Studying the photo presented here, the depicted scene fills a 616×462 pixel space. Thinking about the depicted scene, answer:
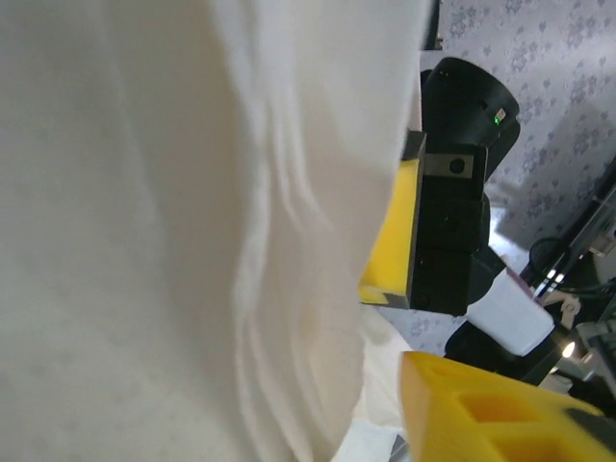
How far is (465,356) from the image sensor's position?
44.8cm

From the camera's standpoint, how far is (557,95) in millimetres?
634

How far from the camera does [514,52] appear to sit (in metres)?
0.600

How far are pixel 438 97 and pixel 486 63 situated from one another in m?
0.484

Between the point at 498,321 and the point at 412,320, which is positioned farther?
the point at 412,320

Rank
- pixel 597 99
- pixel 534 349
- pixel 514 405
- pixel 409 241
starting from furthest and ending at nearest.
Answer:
1. pixel 597 99
2. pixel 534 349
3. pixel 409 241
4. pixel 514 405

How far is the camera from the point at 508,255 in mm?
731

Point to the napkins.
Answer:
(192, 231)

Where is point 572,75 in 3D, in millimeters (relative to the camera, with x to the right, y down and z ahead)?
(435, -261, 625)

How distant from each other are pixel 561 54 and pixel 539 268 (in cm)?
38.6

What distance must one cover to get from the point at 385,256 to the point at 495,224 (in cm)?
68.9

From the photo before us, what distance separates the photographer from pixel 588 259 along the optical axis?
713 millimetres

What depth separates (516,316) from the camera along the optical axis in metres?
0.371

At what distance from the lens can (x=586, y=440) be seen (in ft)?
0.178

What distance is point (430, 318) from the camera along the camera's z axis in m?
0.780

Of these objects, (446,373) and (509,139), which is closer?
(446,373)

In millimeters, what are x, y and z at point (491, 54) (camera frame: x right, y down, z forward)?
(285, -283, 597)

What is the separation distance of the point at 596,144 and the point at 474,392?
31.39 inches
